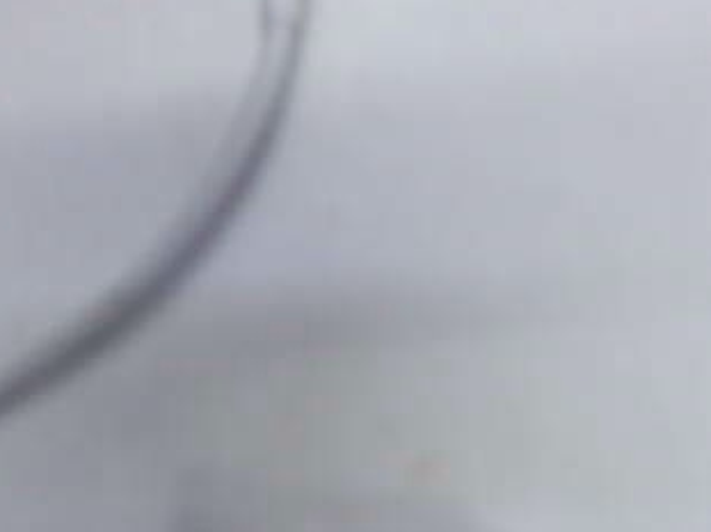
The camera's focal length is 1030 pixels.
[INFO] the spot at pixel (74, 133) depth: 13.8cm
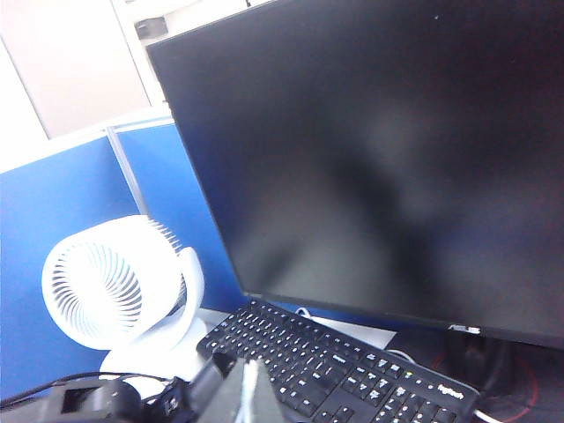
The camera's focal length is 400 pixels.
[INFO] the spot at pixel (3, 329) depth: 63.3cm
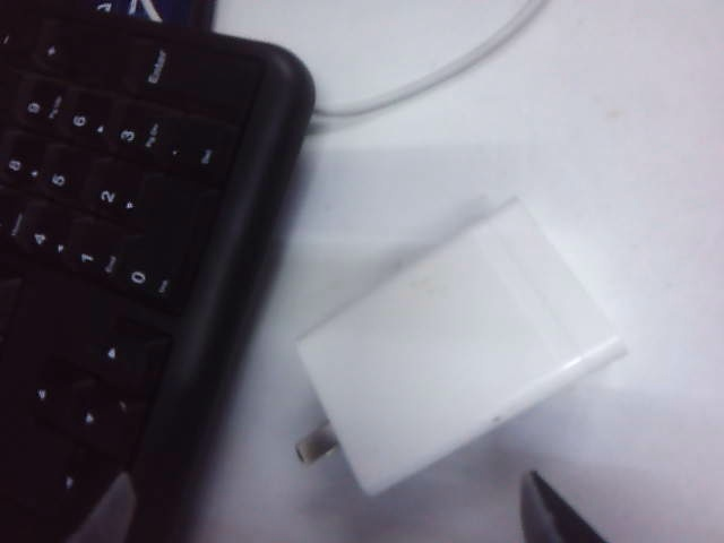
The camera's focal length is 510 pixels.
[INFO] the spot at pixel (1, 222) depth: 15.9cm
